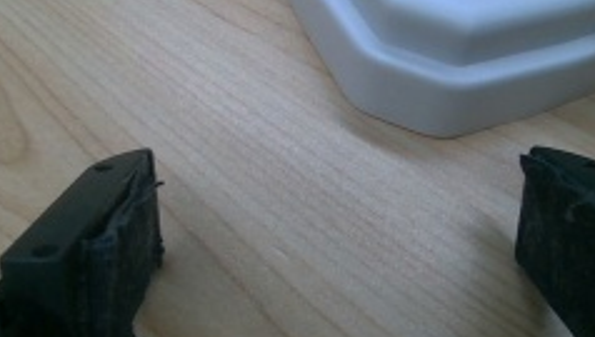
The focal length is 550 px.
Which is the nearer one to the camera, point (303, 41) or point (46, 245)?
point (46, 245)

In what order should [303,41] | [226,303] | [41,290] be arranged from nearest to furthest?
[41,290] → [226,303] → [303,41]

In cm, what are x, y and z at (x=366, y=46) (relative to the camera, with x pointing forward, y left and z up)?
(10.7, -1.4, 2.4)

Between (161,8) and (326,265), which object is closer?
(326,265)

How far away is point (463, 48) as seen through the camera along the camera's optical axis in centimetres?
10.1

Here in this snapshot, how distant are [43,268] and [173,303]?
4.4 cm

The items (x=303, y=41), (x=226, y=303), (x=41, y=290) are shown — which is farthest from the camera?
(x=303, y=41)

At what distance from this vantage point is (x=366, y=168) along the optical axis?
115 mm

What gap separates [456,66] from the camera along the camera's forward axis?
0.104 meters

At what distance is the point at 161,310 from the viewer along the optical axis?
0.101 metres

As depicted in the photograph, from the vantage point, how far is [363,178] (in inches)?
4.47

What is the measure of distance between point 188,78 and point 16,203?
0.148 feet

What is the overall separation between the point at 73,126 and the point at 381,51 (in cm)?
6.8

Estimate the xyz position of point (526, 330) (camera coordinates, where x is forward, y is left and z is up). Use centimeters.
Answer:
(10.0, -4.2, -3.0)

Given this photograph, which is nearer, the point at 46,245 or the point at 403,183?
the point at 46,245

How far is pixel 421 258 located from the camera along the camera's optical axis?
0.348ft

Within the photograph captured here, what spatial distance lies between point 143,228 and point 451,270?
59mm

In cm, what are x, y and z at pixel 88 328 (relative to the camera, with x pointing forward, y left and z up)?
(6.5, 2.5, -1.9)

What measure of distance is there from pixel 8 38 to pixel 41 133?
30 millimetres

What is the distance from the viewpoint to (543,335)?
10.0 centimetres

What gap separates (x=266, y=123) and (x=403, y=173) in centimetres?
3.1

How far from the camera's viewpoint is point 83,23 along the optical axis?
13.2 cm

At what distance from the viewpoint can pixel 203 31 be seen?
13.1cm
